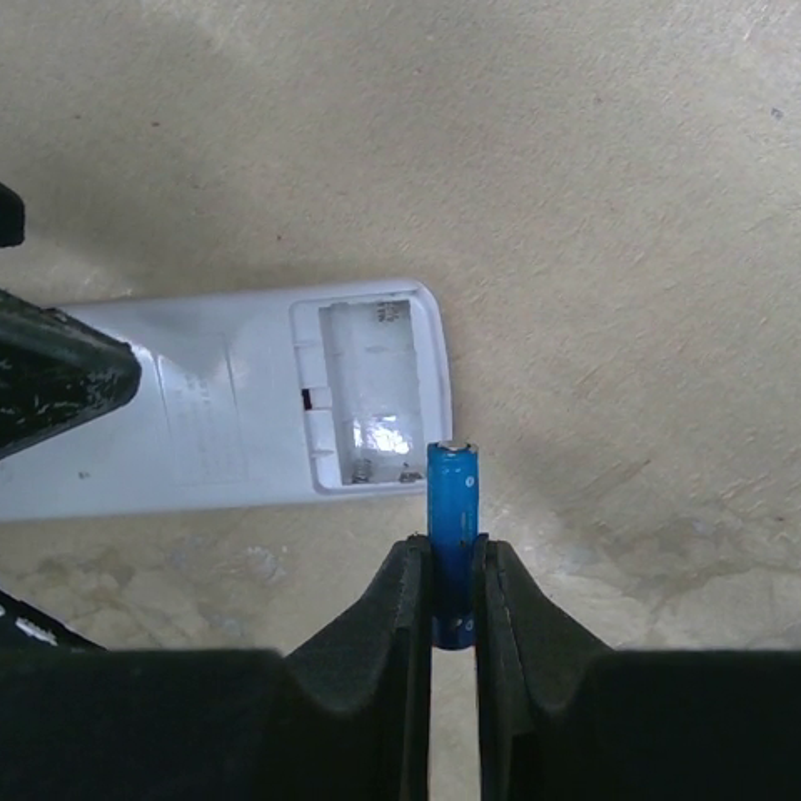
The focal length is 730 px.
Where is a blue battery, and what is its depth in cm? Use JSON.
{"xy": [454, 479], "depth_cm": 14.1}
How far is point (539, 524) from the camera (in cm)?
20.0
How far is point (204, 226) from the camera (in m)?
0.183
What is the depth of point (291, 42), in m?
0.171
